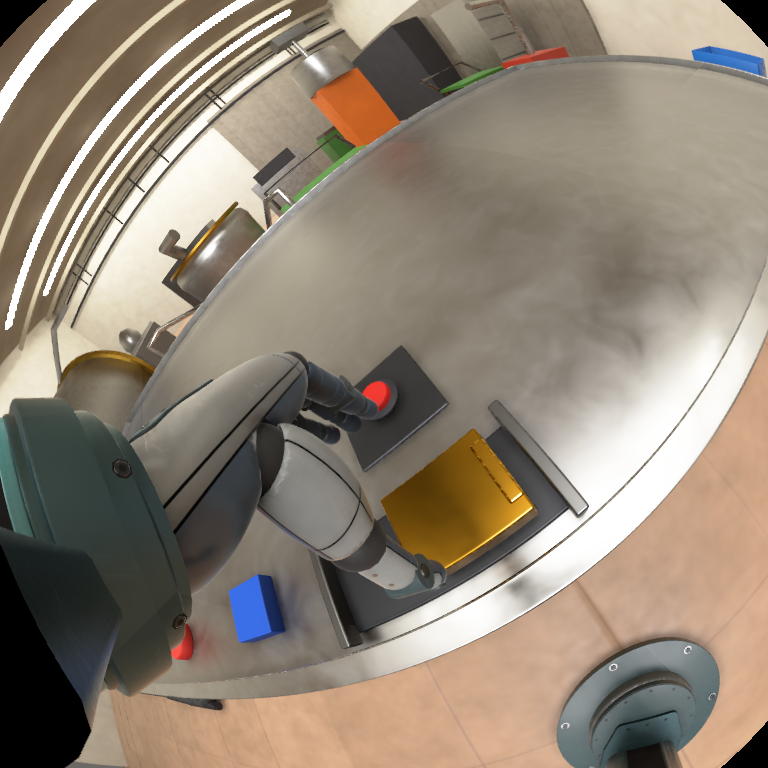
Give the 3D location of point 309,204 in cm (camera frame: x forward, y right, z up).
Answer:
(107.4, -30.1, 72.5)

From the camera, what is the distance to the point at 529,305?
0.853 feet

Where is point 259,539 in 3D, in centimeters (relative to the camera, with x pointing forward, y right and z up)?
(31.0, -14.6, -18.3)

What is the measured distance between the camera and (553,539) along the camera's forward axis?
0.525ft

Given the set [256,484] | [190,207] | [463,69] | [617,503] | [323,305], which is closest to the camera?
[256,484]

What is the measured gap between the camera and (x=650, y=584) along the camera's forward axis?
0.533 metres

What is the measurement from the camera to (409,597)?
18.5 cm

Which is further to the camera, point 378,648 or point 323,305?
point 323,305

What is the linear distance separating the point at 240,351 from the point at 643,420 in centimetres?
69.1

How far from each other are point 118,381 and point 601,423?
106.98 inches

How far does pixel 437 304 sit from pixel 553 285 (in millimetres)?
130

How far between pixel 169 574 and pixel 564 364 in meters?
0.257

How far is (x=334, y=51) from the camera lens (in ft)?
6.742

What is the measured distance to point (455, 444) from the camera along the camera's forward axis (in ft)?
0.614

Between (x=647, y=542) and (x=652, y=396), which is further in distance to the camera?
(x=647, y=542)

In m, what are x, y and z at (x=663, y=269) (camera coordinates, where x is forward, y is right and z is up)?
(0.185, 0.255, 0.105)

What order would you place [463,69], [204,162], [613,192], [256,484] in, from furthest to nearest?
[204,162], [463,69], [613,192], [256,484]

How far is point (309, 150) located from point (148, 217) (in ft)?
16.327

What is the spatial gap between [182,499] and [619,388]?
0.812 feet

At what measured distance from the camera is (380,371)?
0.326 m

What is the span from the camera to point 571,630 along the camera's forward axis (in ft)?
1.988

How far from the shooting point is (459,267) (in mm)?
344

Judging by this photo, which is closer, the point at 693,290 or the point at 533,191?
the point at 693,290
